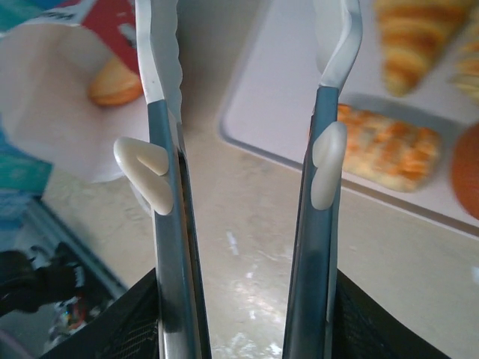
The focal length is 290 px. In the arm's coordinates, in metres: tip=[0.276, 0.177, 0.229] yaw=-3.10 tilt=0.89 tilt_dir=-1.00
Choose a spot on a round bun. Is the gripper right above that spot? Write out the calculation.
Round bun: pixel (468, 171)
Where the gripper would land: (244, 277)
Offset right in the image ~ 0.083 m
Offset up in the image ~ 0.066 m
Image right, in the arm's axes = (cos(yaw), sin(yaw)) = (cos(-3.10), sin(-3.10)) = (-0.999, -0.042)
Image up, in the arm's axes = (-sin(yaw), cos(yaw)) = (0.042, -0.999)
Move = offset right * image right + offset up * image up = 0.083 * (-0.999, -0.042) + 0.066 * (0.042, -0.999) = (-0.080, -0.069) m
New position = tip + move = (0.276, 0.177) + (-0.080, -0.069) = (0.196, 0.108) m
Length of the move = sqrt((-0.080)**2 + (-0.069)**2) = 0.106 m
Lined up (within 0.02 m)? 0.106 >= 0.02, so no
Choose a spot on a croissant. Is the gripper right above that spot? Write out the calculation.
Croissant: pixel (412, 38)
Where the gripper would land: (244, 277)
Offset right in the image ~ 0.062 m
Offset up in the image ~ 0.191 m
Image right, in the arm's axes = (cos(yaw), sin(yaw)) = (cos(-3.10), sin(-3.10)) = (-0.999, -0.042)
Image up, in the arm's axes = (-sin(yaw), cos(yaw)) = (0.042, -0.999)
Move = offset right * image right + offset up * image up = 0.062 * (-0.999, -0.042) + 0.191 * (0.042, -0.999) = (-0.054, -0.193) m
New position = tip + move = (0.276, 0.177) + (-0.054, -0.193) = (0.222, -0.016) m
Length of the move = sqrt((-0.054)**2 + (-0.193)**2) = 0.200 m
Lined up (within 0.02 m)? 0.200 >= 0.02, so no
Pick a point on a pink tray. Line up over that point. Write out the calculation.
Pink tray: pixel (273, 105)
Where the gripper would land: (244, 277)
Offset right in the image ~ -0.093 m (measured in the arm's xy plane; from this camera angle, the point appears right of the landing spot)
Offset up in the image ~ 0.185 m
Image right, in the arm's axes = (cos(yaw), sin(yaw)) = (cos(-3.10), sin(-3.10)) = (-0.999, -0.042)
Image up, in the arm's axes = (-sin(yaw), cos(yaw)) = (0.042, -0.999)
Move = offset right * image right + offset up * image up = -0.093 * (-0.999, -0.042) + 0.185 * (0.042, -0.999) = (0.101, -0.181) m
New position = tip + move = (0.276, 0.177) + (0.101, -0.181) = (0.377, -0.004) m
Length of the move = sqrt(0.101**2 + (-0.181)**2) = 0.207 m
Already lined up (within 0.02 m)? 0.207 >= 0.02, so no
